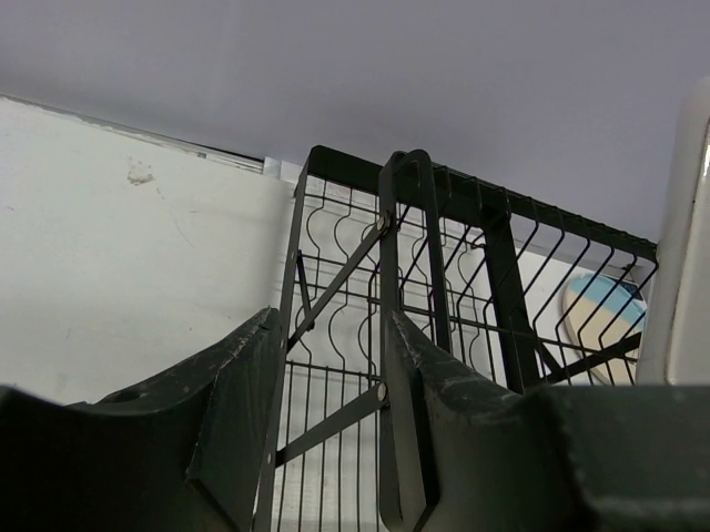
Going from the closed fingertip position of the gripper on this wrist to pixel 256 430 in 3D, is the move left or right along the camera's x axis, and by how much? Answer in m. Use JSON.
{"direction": "left", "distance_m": 0.018}

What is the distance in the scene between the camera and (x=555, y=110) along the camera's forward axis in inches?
20.67

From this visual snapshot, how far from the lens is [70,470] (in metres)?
0.044

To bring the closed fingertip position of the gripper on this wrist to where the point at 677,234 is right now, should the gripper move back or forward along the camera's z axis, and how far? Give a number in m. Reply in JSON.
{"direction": "forward", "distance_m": 0.136}

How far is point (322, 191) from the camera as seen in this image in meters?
0.573

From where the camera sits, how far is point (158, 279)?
1.401 ft

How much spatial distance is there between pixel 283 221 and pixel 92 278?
213mm

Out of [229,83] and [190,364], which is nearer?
[190,364]

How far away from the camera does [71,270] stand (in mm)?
398

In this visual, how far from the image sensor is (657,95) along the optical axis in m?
0.508

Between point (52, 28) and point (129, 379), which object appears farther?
point (52, 28)

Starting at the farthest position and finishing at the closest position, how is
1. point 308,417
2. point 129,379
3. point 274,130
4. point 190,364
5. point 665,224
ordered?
point 274,130 > point 308,417 > point 129,379 > point 665,224 > point 190,364

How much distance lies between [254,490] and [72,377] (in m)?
0.321

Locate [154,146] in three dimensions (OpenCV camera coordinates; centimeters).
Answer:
(-22.2, -14.3, 50.2)

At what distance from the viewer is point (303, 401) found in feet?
1.389

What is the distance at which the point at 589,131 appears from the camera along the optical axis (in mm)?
551

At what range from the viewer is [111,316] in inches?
15.45

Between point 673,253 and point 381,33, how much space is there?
1.095ft

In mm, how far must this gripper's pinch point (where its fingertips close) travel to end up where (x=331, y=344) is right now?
323

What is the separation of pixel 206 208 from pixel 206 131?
11.5 cm

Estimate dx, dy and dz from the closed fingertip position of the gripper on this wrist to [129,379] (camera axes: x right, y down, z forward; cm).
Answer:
(-18.2, 7.7, 22.3)

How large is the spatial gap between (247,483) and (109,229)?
1.322ft

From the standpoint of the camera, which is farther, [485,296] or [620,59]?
[485,296]

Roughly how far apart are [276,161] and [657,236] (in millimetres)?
657

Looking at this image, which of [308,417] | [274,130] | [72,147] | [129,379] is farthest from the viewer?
[274,130]

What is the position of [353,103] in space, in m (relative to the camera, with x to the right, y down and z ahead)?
(0.008, -0.197, 0.514)

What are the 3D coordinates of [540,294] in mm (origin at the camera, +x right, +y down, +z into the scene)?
(295, 36, 660)
